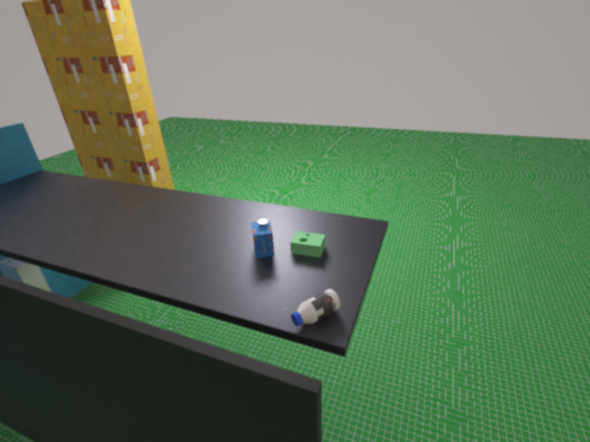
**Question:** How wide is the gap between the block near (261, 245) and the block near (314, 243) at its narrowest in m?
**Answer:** 0.049 metres

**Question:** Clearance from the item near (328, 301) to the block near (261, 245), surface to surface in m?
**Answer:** 0.246 metres

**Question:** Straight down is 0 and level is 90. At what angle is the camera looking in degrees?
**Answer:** 61 degrees

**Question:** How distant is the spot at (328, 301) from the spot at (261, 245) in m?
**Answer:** 0.303 metres

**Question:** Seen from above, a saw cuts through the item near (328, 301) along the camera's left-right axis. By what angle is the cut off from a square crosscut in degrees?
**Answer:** 57 degrees

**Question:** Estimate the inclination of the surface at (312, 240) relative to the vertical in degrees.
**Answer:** 88 degrees

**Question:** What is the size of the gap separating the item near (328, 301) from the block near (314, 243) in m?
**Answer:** 0.185 metres

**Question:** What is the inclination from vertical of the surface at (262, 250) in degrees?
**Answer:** 0 degrees

